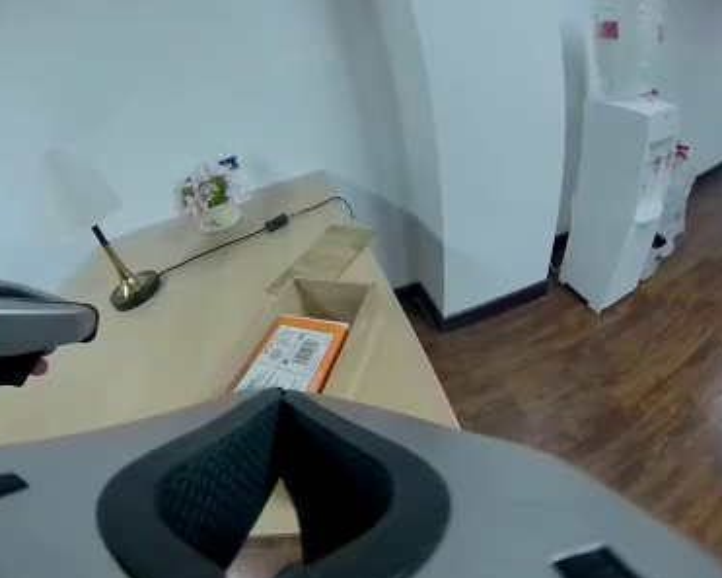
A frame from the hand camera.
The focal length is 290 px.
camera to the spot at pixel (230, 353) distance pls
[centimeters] Looks like 39.9 centimeters.
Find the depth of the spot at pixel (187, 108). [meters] Around 0.712 meters.
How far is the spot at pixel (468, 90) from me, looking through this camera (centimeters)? The depth is 71.3 centimeters.
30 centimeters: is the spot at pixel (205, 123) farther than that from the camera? yes
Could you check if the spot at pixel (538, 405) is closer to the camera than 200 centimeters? yes
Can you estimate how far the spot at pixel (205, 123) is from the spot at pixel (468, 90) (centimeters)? My estimate is 81.3 centimeters.
